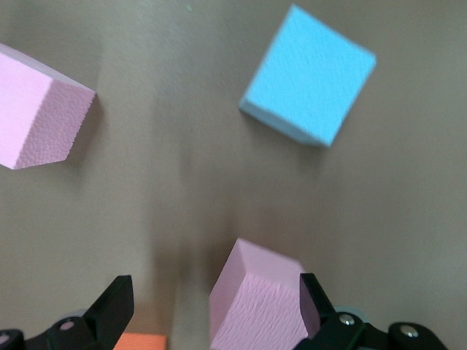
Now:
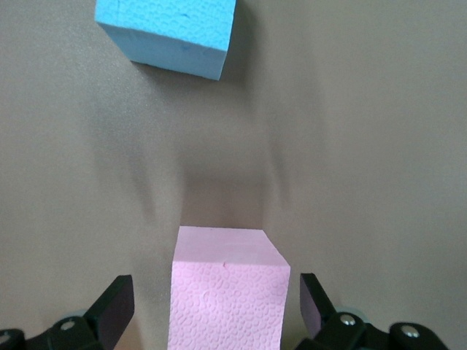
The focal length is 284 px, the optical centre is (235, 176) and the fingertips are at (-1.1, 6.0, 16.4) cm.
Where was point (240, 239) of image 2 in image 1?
[283, 265]
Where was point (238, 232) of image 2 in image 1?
[279, 257]
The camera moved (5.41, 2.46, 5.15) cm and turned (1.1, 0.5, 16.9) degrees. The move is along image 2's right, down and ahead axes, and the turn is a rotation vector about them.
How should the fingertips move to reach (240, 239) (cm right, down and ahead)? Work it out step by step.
Same point in image 1: (283, 265)
Lens distortion: small
Without the rotation = (283, 265) rotated by (-1.1, -0.5, -16.9) degrees = (305, 253)
Shift in x = 305 − 240 = 65 px
Pixels from centre = 305 − 235 = 70 px
Depth = (focal length × move right − pixels from centre × move ahead) / shift = (284 × 5.41 − 70 × 5.15) / 65 = (1536.44 − 360.5) / 65 = 1175.94 / 65 = 18.1 cm
Right of the camera = (x − centre x) × depth / focal length = (240 − 235) × 18.1 / 284 = 0.3 cm
Down from the camera = (y − centre y) × depth / focal length = (239 − 176) × 18.1 / 284 = 4.0 cm
From the fingertips = (right, down, depth) − fingertips = (0.3, 4.0, 18.1) − (-1.1, 6.0, 16.4) = (1.4, -2.0, 1.7) cm
Between the fingers? no
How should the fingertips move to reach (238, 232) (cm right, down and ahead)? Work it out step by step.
Same point in image 1: (279, 257)
Lens distortion: small
Without the rotation = (279, 257) rotated by (-1.1, -0.5, -16.9) degrees = (299, 247)
Shift in x = 299 − 238 = 61 px
Pixels from centre = 299 − 235 = 64 px
Depth = (focal length × move right − pixels from centre × move ahead) / shift = (284 × 5.41 − 64 × 5.15) / 61 = (1536.44 − 329.6) / 61 = 1206.84 / 61 = 19.8 cm
Right of the camera = (x − centre x) × depth / focal length = (238 − 235) × 19.8 / 284 = 0.2 cm
Down from the camera = (y − centre y) × depth / focal length = (232 − 176) × 19.8 / 284 = 3.9 cm
From the fingertips = (right, down, depth) − fingertips = (0.2, 3.9, 19.8) − (-1.1, 6.0, 16.4) = (1.3, -2.1, 3.4) cm
Between the fingers? no
